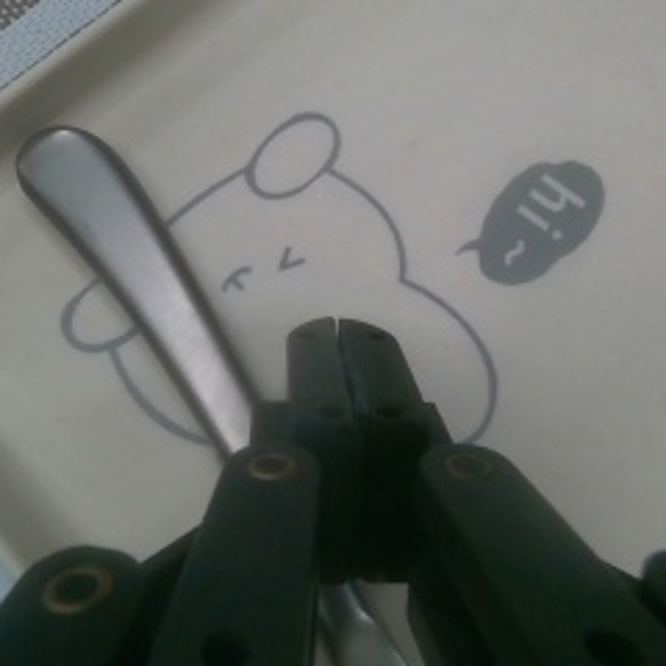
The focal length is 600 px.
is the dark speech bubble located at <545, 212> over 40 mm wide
No

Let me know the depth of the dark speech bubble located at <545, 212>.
The depth is 12.1 cm.

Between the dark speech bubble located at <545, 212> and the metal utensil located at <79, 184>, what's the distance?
Just about 9.3 cm.

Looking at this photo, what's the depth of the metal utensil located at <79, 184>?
It's roughly 11.7 cm from the lens.

